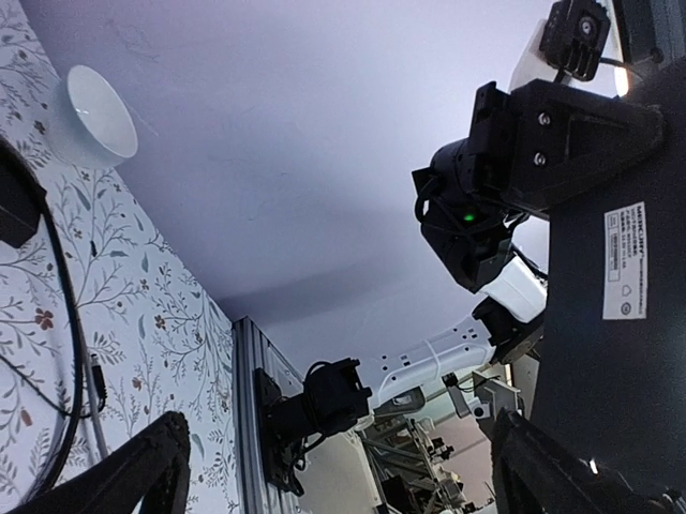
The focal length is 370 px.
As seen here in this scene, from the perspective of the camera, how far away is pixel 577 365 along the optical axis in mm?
122

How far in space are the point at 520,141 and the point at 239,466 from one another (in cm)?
40.7

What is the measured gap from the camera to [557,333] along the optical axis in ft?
0.450

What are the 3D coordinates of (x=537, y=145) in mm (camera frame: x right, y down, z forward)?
(99, -53, 159)

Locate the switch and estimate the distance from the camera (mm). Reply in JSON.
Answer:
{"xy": [611, 268], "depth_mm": 118}

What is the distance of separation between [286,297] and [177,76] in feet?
1.338

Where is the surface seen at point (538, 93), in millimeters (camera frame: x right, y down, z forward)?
(100, -79, 153)

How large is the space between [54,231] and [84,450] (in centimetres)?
17.7

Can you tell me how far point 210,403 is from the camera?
376 mm

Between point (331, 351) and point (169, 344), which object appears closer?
point (169, 344)

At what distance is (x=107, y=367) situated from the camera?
0.819 feet

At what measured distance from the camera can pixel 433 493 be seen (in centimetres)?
258.6

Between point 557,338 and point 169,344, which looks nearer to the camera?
point 557,338

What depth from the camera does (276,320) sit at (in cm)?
66.5

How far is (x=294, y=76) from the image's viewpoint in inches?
18.49

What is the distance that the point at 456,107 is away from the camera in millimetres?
543

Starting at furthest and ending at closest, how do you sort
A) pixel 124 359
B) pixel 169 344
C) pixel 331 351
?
pixel 331 351 → pixel 169 344 → pixel 124 359

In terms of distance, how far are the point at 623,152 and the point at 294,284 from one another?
0.564 metres
